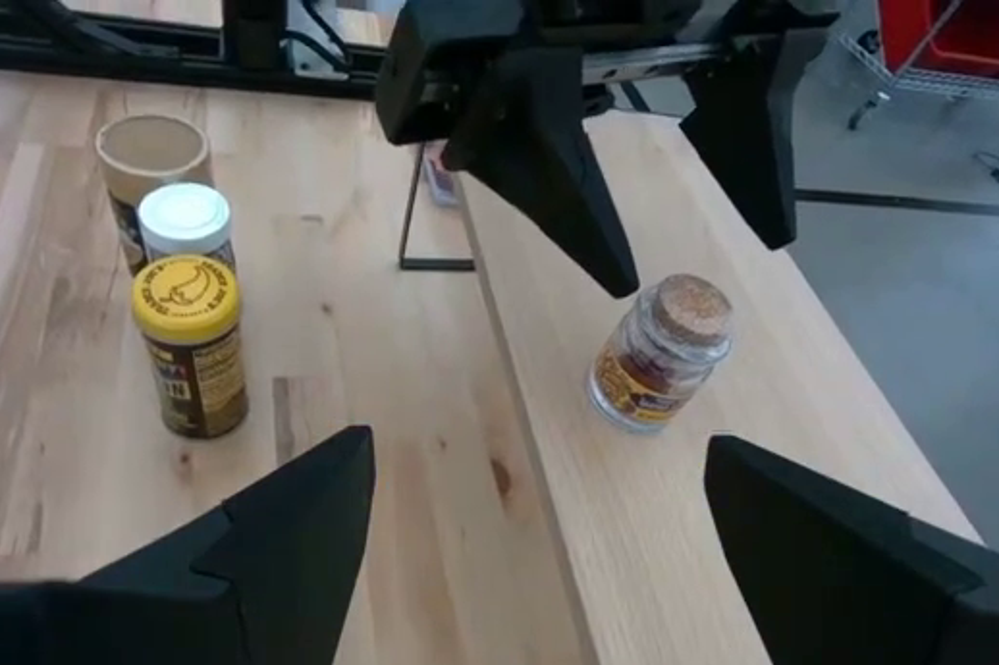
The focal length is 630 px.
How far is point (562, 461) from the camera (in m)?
0.24
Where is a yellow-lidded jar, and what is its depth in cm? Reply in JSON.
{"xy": [184, 292], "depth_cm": 29.7}
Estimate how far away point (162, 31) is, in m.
0.58
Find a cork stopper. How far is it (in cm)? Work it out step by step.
Location: (689, 301)
Endpoints: (654, 298), (729, 323)
Size in the image = sqrt((729 - 654)^2 + (323 - 298)^2) = 79 px
Real size: about 2.9 cm
Distance from the camera = focal length * real size / size in the image = 630 * 2.9 / 79 = 23.1 cm
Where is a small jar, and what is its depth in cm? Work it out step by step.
Location: (668, 345)
Endpoints: (608, 415), (715, 286)
Size in the image = sqrt((715 - 608)^2 + (415 - 286)^2) = 168 px
Real size: about 6.6 cm
Distance from the camera = focal length * real size / size in the image = 630 * 6.6 / 168 = 24.8 cm
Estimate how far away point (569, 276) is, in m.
0.31
